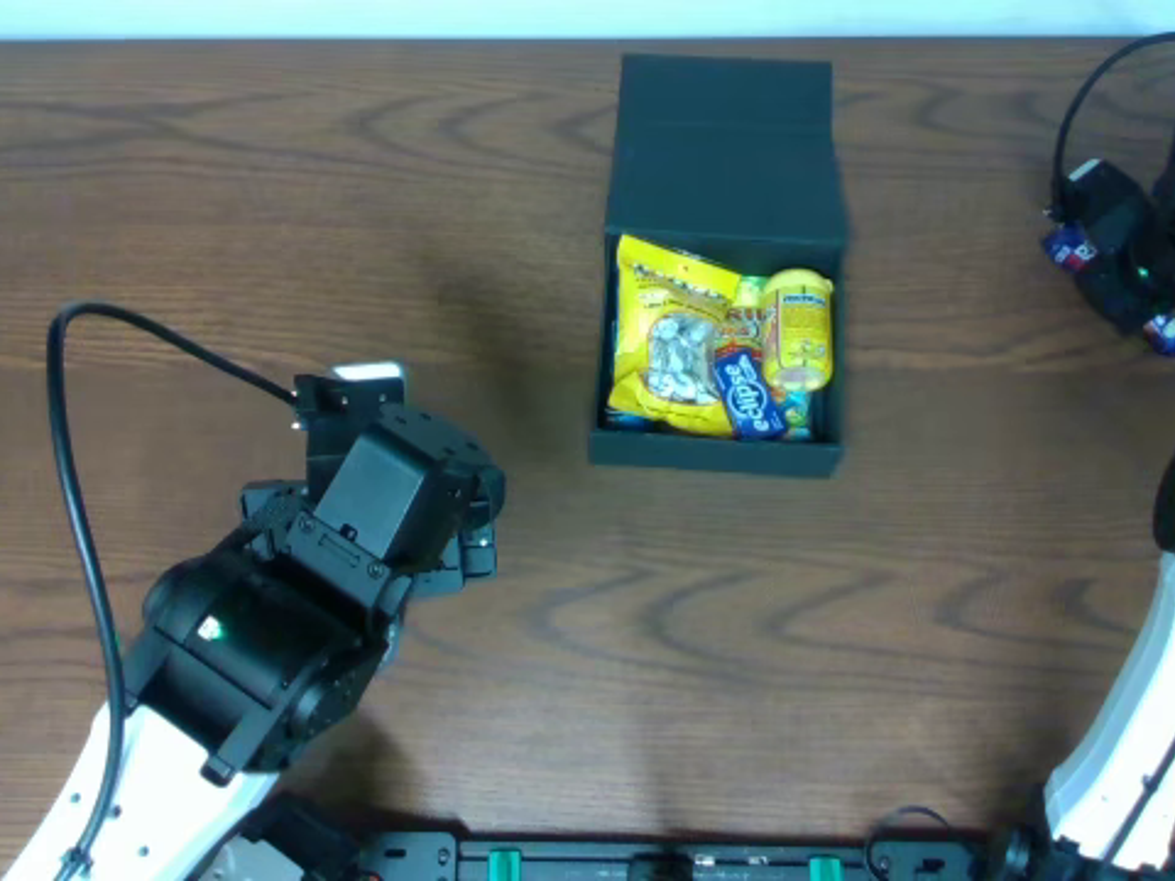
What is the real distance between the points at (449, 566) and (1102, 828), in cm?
40.9
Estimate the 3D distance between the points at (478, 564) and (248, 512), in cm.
13.1
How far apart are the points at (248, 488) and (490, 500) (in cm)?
13.3
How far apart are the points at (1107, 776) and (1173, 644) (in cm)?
9.6
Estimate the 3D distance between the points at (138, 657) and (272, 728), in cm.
6.0
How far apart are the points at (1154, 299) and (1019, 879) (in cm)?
44.9
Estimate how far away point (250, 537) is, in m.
0.625
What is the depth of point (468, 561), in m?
0.637
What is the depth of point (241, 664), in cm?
43.2
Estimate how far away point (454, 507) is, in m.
0.502
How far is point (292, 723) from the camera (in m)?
0.440
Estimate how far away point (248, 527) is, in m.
0.623
